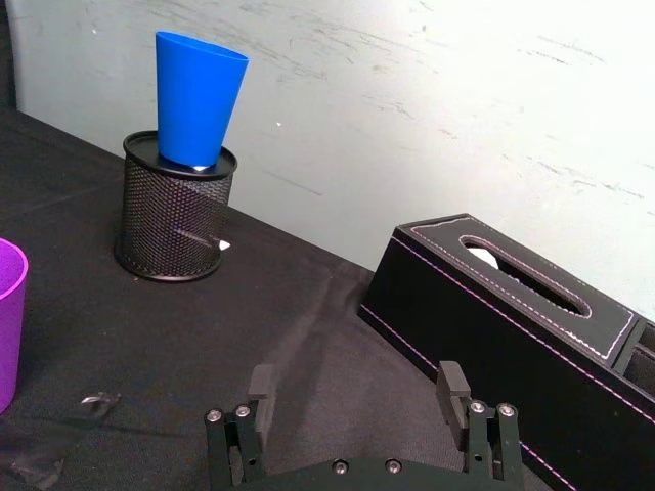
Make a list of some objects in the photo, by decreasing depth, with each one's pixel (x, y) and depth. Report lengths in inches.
- black mesh pen holder: [174, 216], 11.5 in
- blue cup: [199, 81], 10.2 in
- black leather tissue box: [577, 365], 9.7 in

